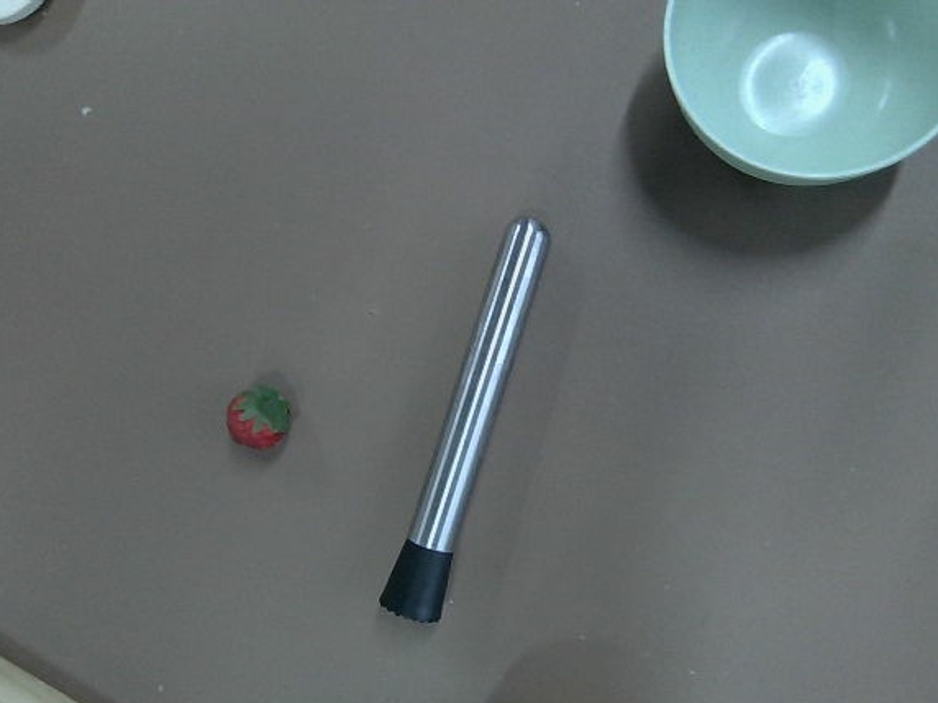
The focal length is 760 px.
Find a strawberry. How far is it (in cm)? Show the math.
Position in the image: (256, 413)
Edge pixels: (258, 385), (258, 448)
Apparent size = 448 - 385 = 63 px
True size ≈ 3.2 cm
Depth = focal length * true size / apparent size = 760 * 3.2 / 63 = 38.6 cm
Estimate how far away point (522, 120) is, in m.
0.400
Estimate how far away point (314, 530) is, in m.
0.403
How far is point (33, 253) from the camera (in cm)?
44.2
